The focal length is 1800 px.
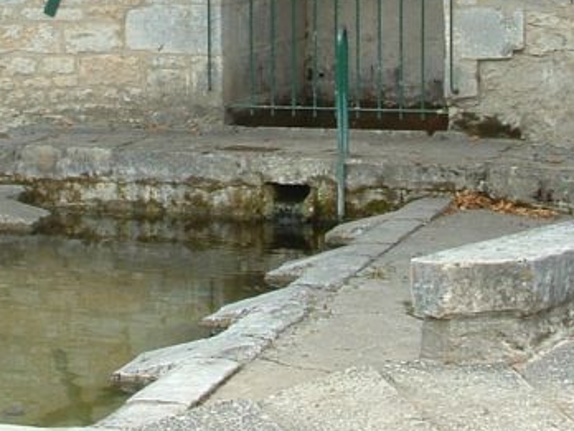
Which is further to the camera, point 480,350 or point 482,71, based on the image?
point 482,71

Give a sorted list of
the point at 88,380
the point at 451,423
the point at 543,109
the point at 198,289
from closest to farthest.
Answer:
the point at 451,423 < the point at 88,380 < the point at 198,289 < the point at 543,109

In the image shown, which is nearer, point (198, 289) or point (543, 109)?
point (198, 289)

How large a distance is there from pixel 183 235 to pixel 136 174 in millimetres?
562

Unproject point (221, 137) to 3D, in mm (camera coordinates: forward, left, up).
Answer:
(10745, 388, 462)

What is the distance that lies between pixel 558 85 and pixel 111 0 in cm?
277

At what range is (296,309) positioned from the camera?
7539 millimetres

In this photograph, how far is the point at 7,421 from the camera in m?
6.85

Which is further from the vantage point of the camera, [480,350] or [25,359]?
[25,359]

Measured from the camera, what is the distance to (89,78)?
441 inches

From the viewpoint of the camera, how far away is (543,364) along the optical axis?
20.9 ft

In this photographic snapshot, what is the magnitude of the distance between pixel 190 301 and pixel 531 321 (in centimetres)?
266

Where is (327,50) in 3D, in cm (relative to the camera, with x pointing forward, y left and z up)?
(1248, -28, 114)

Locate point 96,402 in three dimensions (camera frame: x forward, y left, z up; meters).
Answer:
(7.12, 0.75, -0.74)

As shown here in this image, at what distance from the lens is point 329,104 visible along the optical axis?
12438 mm

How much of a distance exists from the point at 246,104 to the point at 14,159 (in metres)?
1.57

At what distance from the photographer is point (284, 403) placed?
6.10 meters

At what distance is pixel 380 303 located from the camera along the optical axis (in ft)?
25.2

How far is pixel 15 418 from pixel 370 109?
4.80 meters

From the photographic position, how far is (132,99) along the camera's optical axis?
36.5ft

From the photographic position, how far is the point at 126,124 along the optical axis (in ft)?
36.6

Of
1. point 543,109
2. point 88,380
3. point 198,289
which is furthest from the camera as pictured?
point 543,109

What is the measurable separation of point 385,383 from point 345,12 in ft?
21.2
